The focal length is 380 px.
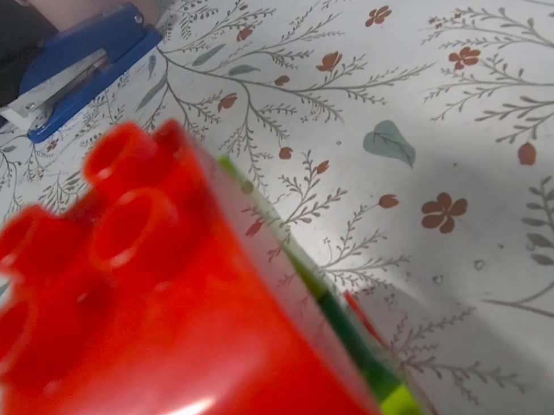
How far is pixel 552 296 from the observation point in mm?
100

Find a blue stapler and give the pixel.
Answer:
[85,63]

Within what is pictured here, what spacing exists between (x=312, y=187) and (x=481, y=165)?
7.6cm

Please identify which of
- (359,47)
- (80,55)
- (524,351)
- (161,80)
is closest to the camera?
(524,351)

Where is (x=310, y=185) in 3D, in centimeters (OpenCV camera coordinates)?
(1.7, -0.9, 18.1)

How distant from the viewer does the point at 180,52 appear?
1.164 feet

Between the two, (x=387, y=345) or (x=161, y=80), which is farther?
(x=161, y=80)

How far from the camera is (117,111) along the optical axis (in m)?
0.351

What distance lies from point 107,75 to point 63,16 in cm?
6.1

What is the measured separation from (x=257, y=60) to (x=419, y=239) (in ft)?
0.617

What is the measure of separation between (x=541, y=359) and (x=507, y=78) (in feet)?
0.368

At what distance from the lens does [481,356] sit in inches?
4.06

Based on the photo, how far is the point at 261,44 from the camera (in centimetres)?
28.7

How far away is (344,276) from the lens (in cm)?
14.5

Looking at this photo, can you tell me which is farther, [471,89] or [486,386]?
[471,89]

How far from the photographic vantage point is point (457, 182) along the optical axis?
13.9cm

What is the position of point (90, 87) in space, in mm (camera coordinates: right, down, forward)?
(-166, -103, 397)

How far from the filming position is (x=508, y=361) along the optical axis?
98 millimetres
